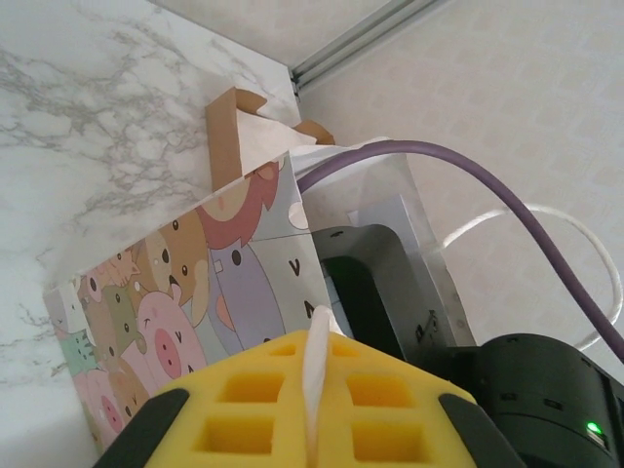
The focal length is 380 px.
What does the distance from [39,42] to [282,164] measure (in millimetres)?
348

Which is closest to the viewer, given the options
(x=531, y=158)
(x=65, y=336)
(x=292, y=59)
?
(x=65, y=336)

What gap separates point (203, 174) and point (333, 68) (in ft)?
1.230

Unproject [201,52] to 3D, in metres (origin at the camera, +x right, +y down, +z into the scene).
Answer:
(-0.146, -0.241, 0.508)

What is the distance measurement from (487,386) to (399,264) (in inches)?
2.31

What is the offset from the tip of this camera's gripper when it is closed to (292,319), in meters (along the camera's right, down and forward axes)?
(-0.008, 0.002, 0.045)

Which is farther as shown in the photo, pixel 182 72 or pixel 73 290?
pixel 182 72

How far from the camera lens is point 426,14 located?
1.955 feet

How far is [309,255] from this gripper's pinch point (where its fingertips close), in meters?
0.042

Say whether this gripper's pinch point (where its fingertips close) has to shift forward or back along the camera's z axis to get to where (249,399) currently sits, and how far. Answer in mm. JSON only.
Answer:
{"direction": "back", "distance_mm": 23}

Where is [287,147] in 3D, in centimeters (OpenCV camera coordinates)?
(-3.4, -12.1, 54.8)

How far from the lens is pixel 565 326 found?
507 millimetres

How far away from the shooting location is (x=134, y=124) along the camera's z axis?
39.6cm

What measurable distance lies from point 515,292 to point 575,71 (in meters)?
0.304

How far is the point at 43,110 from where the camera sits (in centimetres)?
32.9

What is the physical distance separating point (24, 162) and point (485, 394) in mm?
360

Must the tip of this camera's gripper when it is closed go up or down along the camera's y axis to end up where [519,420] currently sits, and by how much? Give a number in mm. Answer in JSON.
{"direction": "down", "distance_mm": 35}

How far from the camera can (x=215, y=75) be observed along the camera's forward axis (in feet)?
1.698

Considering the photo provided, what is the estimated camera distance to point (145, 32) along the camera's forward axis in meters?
0.442

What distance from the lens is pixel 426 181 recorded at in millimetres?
612

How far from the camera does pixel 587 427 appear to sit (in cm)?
12.9

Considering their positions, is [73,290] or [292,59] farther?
[292,59]

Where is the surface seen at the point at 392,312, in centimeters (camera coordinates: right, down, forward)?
(3.1, 3.1, 14.6)

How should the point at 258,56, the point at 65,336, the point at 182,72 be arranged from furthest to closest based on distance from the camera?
the point at 258,56 → the point at 182,72 → the point at 65,336

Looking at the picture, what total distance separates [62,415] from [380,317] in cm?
27.1

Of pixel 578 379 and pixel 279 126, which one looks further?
pixel 279 126

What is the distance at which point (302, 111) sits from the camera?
74.8cm
